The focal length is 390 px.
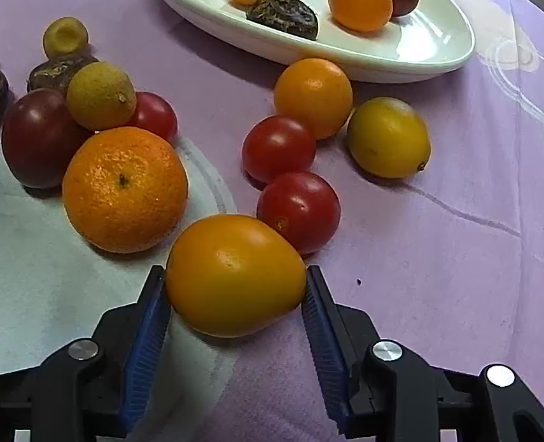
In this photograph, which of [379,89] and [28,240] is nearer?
[28,240]

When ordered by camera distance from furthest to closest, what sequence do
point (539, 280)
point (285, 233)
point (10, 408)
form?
point (539, 280), point (285, 233), point (10, 408)

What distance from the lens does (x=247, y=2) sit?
22.4 cm

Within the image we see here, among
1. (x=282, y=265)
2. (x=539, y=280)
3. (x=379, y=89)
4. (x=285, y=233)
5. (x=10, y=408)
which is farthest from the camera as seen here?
(x=379, y=89)

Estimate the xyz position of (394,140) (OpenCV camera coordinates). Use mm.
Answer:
(54, -34, 165)

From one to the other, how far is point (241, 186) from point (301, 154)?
2.9 centimetres

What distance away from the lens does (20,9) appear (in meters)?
0.204

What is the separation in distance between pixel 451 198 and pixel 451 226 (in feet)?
0.058

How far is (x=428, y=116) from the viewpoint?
0.721ft

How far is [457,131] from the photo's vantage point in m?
0.217

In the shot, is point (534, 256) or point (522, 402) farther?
point (534, 256)

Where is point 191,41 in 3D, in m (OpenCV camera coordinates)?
(-0.047, -0.106, 0.212)

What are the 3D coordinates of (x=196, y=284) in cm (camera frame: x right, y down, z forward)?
(-2.0, 1.8, 10.5)

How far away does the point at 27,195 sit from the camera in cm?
13.9

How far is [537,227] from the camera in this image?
7.39 inches

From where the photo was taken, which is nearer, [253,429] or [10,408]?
[10,408]

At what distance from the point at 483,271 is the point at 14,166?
0.677 feet

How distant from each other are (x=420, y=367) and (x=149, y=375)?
0.063 metres

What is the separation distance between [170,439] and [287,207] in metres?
0.087

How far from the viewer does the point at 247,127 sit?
7.20 inches

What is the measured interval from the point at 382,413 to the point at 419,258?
0.345 feet

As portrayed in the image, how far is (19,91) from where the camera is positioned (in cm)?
16.7

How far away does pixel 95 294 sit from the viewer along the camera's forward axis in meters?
0.127
